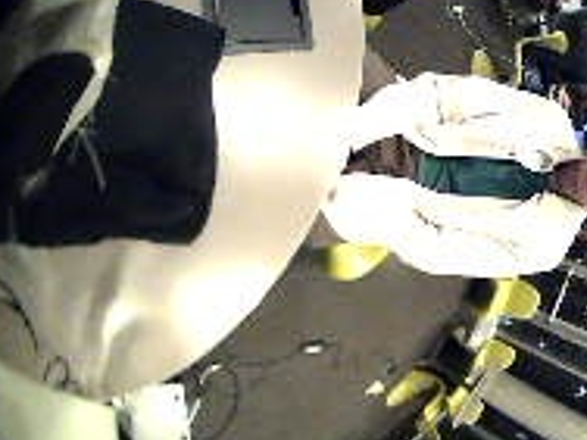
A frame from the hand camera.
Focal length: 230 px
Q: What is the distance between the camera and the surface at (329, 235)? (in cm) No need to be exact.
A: About 60 cm.
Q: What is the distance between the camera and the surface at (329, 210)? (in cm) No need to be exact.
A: About 56 cm.
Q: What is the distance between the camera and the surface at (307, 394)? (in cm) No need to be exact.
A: About 143 cm.
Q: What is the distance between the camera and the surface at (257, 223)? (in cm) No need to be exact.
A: About 30 cm.
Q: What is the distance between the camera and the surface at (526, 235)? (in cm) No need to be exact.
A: About 33 cm.
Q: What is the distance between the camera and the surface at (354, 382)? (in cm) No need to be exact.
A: About 161 cm.
